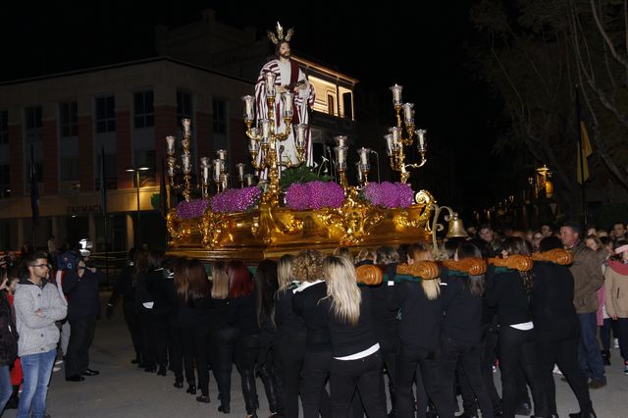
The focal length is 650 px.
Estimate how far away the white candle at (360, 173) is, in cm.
1250.8
